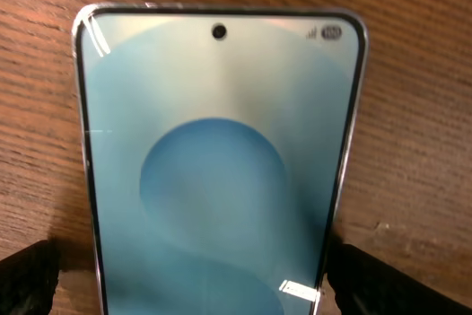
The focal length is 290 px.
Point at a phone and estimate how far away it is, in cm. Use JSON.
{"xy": [219, 86], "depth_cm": 7.9}
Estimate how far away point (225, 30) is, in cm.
7.5
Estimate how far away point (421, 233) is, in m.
0.095
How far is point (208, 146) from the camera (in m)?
0.083
